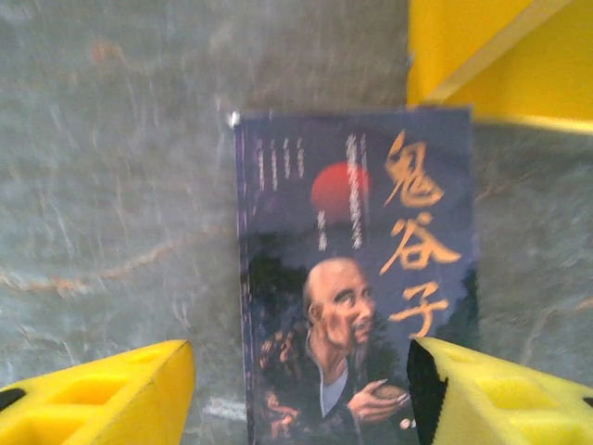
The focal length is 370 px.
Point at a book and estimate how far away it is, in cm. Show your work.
Location: (355, 212)
Edges: (241, 281), (475, 272)
Size in the image = √((475 - 241)² + (281 - 272)²) = 234 px
Real size ≈ 14.4 cm
Depth = focal length × real size / size in the image = 370 × 14.4 / 234 = 22.8 cm
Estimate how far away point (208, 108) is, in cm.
23.5
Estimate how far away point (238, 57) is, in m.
0.239
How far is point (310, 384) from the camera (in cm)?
21.6
